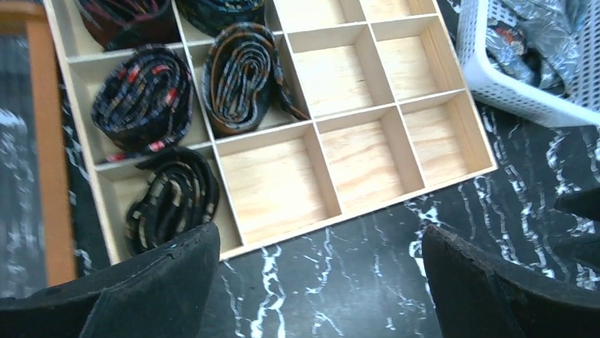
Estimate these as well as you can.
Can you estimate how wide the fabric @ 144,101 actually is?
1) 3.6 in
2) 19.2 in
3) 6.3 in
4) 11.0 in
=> 1)
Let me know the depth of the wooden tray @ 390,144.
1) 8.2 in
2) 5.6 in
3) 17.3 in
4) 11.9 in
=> 3)
